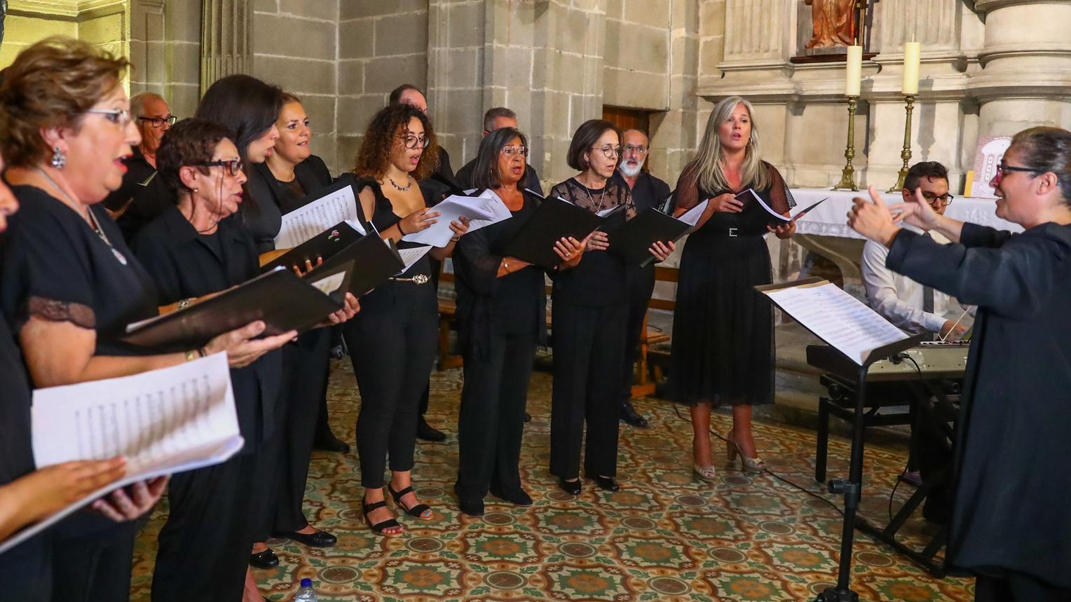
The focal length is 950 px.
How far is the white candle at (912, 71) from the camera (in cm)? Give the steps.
Edge pixels: (913, 41), (909, 96)
Actual size ≈ 36.2 cm
Apparent size = √((913 - 909)² + (96 - 41)²) = 55 px
Distance from the camera = focal length · actual size / apparent size = 950 · 36.2 / 55 = 625.3 cm
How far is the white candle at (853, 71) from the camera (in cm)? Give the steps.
Edge pixels: (855, 45), (852, 98)
Actual size ≈ 37.0 cm
Apparent size = √((855 - 852)² + (98 - 45)²) = 53 px
Distance from the camera = focal length · actual size / apparent size = 950 · 37.0 / 53 = 663.2 cm
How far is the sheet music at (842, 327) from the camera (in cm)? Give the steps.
Edge pixels: (759, 287), (865, 362)
Actual size ≈ 33.8 cm
Apparent size = √((865 - 759)² + (362 - 287)²) = 130 px
Distance from the camera = focal length · actual size / apparent size = 950 · 33.8 / 130 = 247.0 cm
